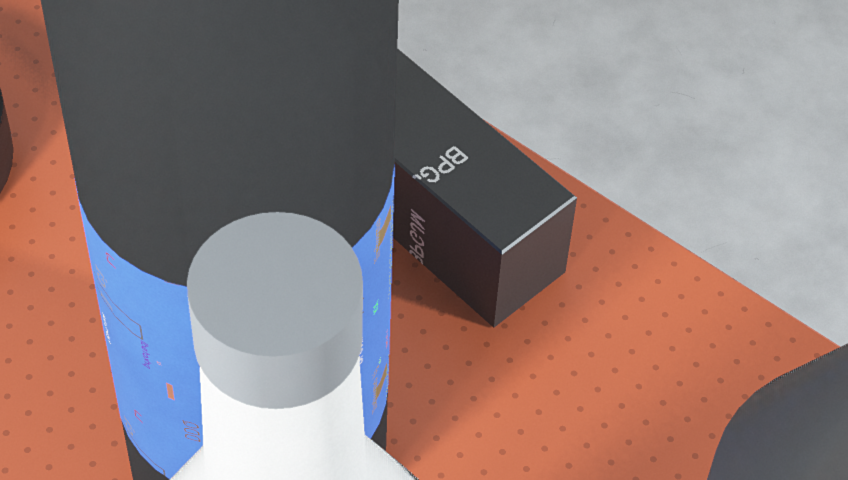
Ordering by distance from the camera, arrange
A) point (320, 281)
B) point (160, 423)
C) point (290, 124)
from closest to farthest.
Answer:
point (320, 281) < point (290, 124) < point (160, 423)

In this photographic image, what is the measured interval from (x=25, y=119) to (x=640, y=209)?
90.5cm

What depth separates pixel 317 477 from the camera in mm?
352

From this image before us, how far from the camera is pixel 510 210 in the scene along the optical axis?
654mm

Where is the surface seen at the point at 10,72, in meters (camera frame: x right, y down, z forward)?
(-0.162, -0.066, 0.745)

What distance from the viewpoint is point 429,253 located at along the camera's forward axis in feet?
2.252

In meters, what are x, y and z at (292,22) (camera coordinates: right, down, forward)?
(-0.030, -0.050, 0.434)

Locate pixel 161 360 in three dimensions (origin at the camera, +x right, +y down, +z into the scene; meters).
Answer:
(-0.074, 0.034, 0.537)

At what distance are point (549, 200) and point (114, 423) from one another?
168mm

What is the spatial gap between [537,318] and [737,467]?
26.1cm

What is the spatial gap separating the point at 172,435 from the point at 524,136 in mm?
1068

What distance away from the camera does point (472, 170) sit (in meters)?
0.664

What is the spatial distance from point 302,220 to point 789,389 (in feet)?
0.459

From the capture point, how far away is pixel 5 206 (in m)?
0.707

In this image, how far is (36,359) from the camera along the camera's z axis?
66.8 cm

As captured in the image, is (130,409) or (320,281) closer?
(320,281)

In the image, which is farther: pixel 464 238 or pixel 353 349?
pixel 464 238

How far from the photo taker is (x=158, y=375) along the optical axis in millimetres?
544

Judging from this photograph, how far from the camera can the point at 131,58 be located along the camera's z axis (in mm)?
436

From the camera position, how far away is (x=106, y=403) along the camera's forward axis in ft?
2.159

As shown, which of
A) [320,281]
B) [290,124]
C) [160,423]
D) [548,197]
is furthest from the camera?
[548,197]

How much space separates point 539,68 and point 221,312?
1357 millimetres
